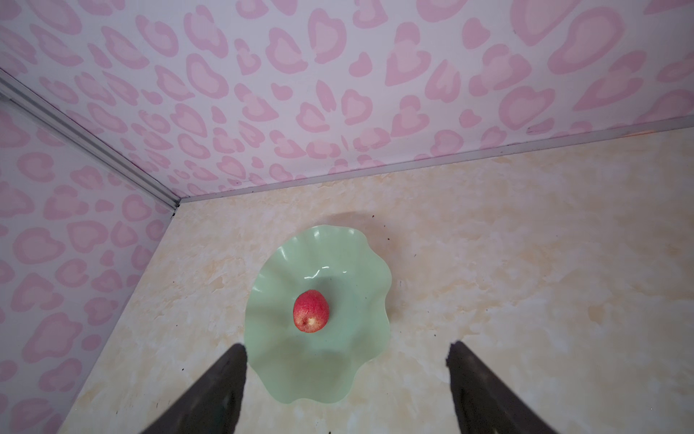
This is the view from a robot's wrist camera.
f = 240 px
### 2.9 centimetres of clearance, enough for the red apple? (Y/N)
N

### How far off is the bowl at (304, 365) from the red apple at (312, 311)? Use a full sentence.
The direct distance between the red apple at (312, 311) and the bowl at (304, 365) works out to 7.0 centimetres.

